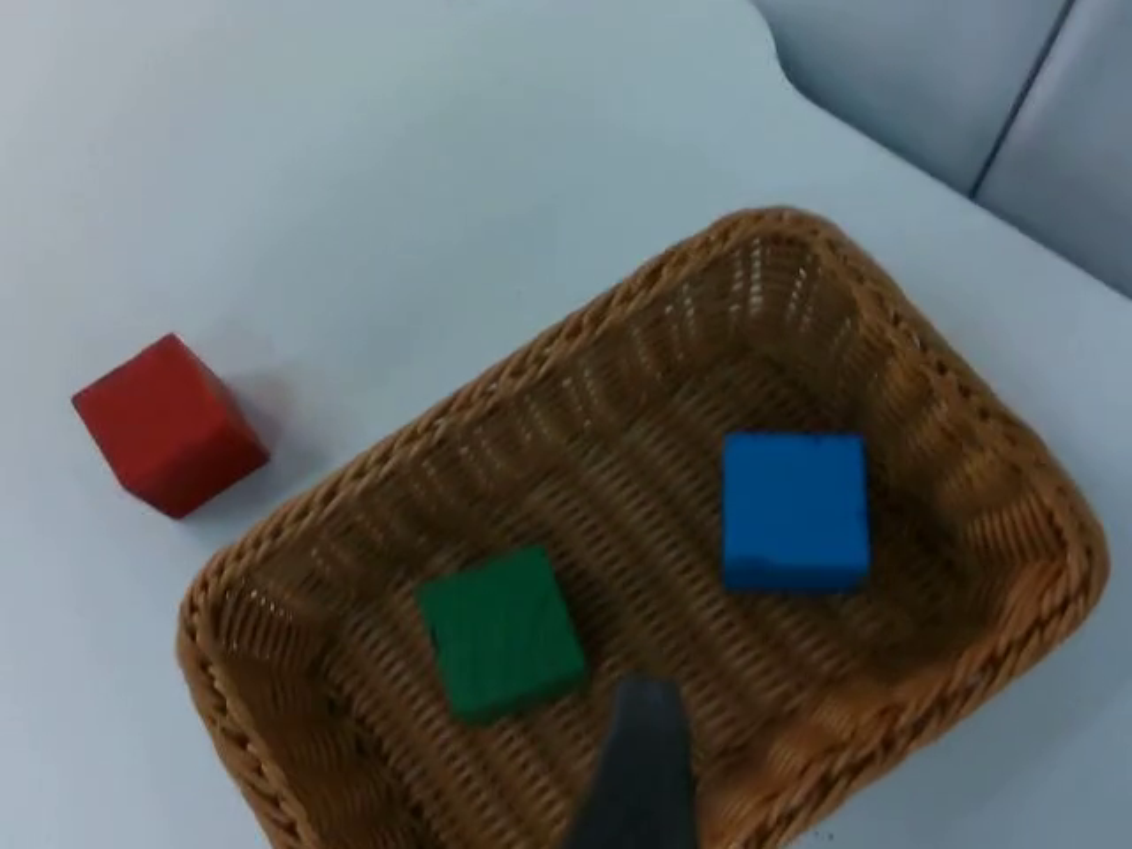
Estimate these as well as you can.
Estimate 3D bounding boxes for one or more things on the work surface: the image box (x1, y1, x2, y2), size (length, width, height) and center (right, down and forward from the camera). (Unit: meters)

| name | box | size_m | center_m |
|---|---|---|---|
| red cube | [73, 334, 269, 518] | [0.053, 0.052, 0.050] | [-0.160, 0.004, 0.454] |

